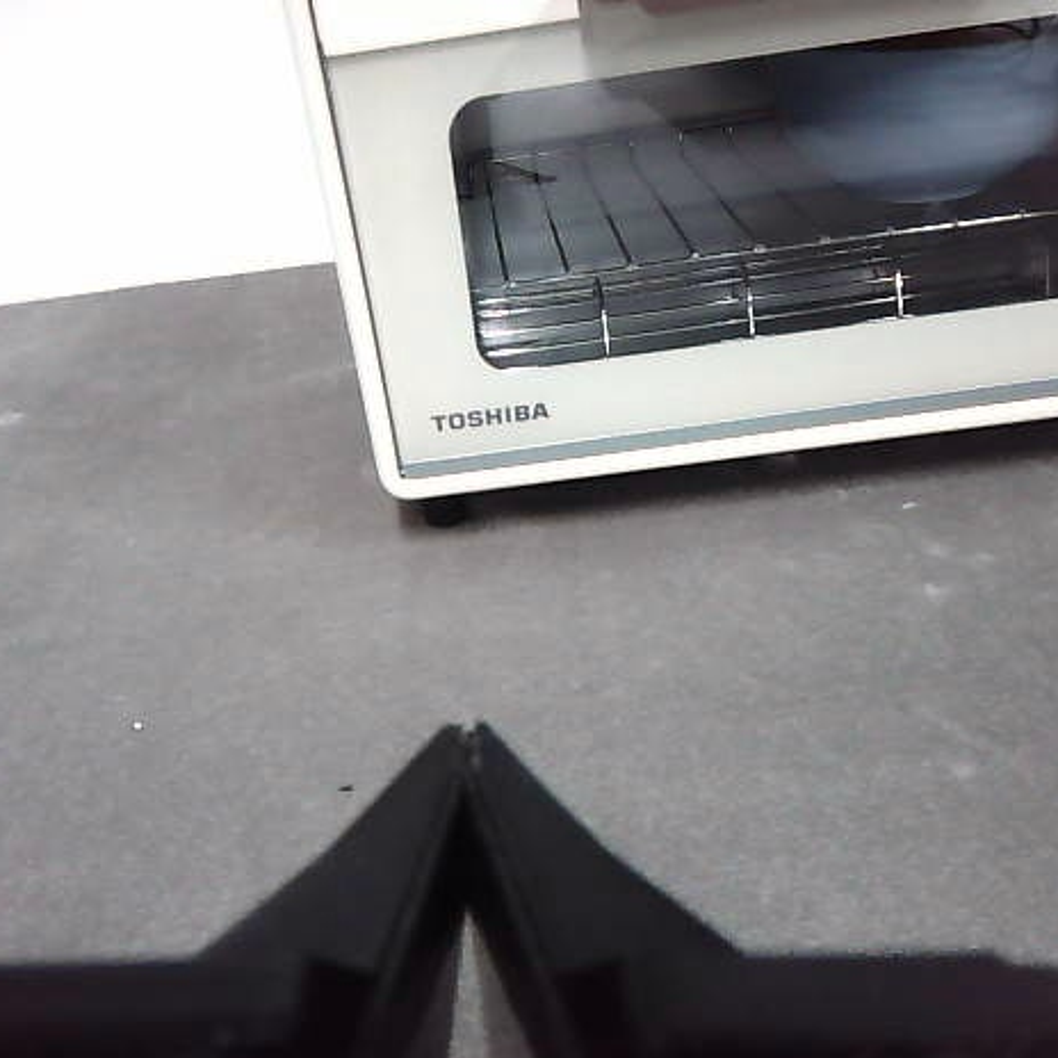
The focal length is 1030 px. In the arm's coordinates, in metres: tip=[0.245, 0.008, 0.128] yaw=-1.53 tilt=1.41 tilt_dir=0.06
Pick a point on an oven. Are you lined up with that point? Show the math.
Oven: pixel (744, 274)
Going straight down, the gripper lands: below the image
Offset right in the image ~ 0.090 m
Offset up in the image ~ 0.249 m
Image right, in the arm's axes = (cos(yaw), sin(yaw)) = (cos(-1.53), sin(-1.53)) = (0.041, -0.999)
Image up, in the arm's axes = (-sin(yaw), cos(yaw)) = (0.999, 0.041)
Move = offset right * image right + offset up * image up = 0.090 * (0.041, -0.999) + 0.249 * (0.999, 0.041) = (0.252, -0.080) m
Target = tip + move = (0.245, 0.008) + (0.252, -0.080) = (0.497, -0.072) m
Distance to move = sqrt(0.252**2 + (-0.080)**2) = 0.264 m
Lined up (within 0.02 m)? 0.264 >= 0.02, so no
